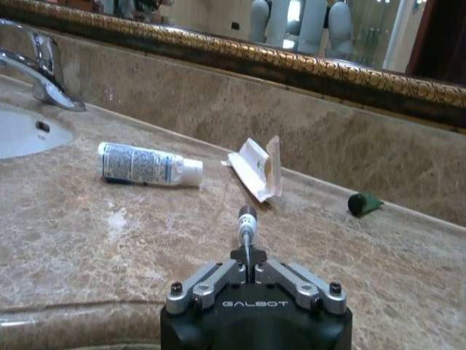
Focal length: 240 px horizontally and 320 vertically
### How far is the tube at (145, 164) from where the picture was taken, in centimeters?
Looks like 32.1 centimeters.

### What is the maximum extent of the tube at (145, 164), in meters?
Roughly 0.138 meters at its longest.

